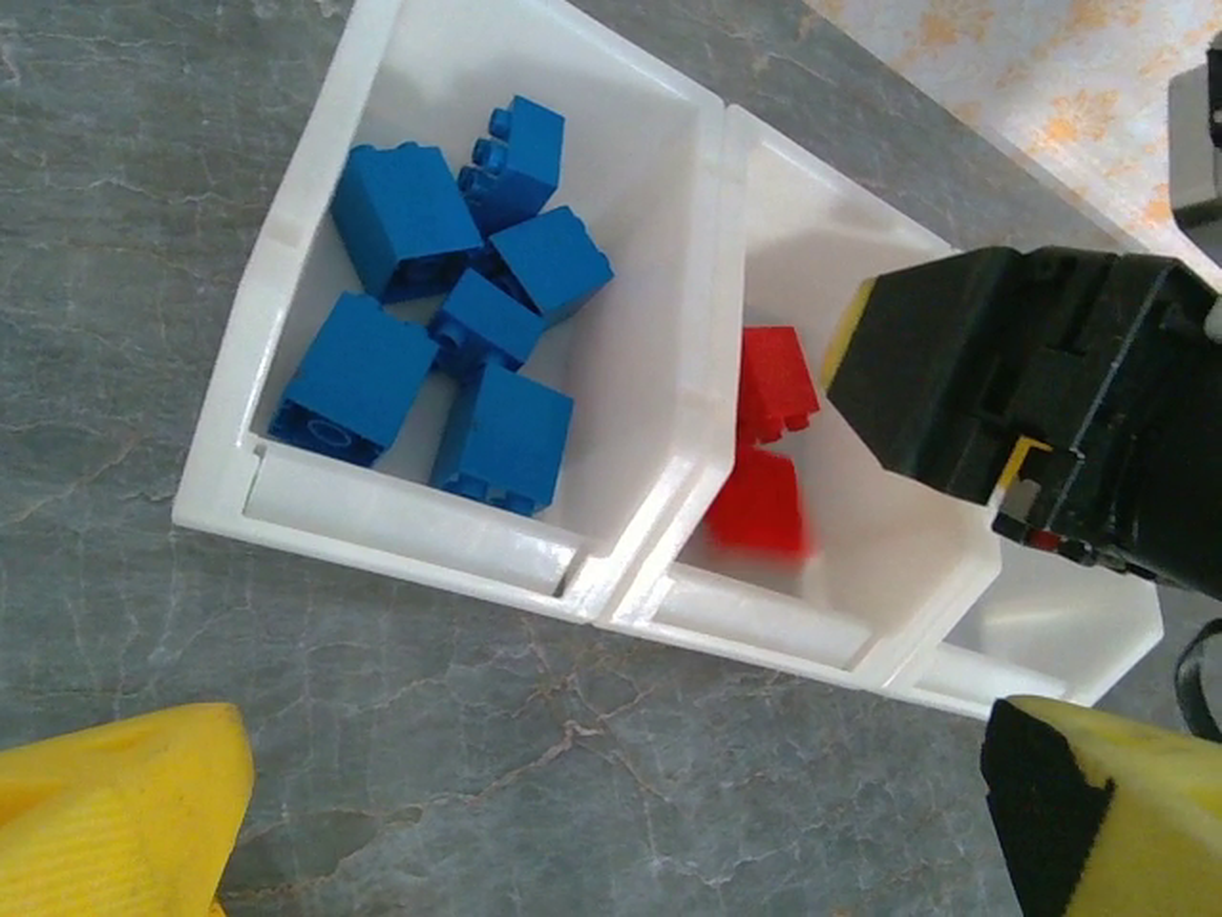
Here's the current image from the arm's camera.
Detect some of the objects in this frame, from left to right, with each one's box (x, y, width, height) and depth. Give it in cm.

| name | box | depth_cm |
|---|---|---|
| white plastic bin | [174, 0, 565, 619] | 23.1 |
| blue toy block | [269, 292, 168, 176] | 21.1 |
| blue toy block | [330, 143, 153, 161] | 23.4 |
| blue toy block | [430, 363, 143, 153] | 22.9 |
| blue toy block | [430, 269, 114, 111] | 23.6 |
| blue toy block | [458, 96, 107, 139] | 24.5 |
| blue toy block | [491, 206, 122, 121] | 26.0 |
| white plastic bin | [603, 109, 398, 579] | 27.6 |
| red toy block | [705, 447, 110, 115] | 28.7 |
| red toy block | [737, 327, 82, 116] | 29.7 |
| white plastic bin | [888, 543, 275, 173] | 34.2 |

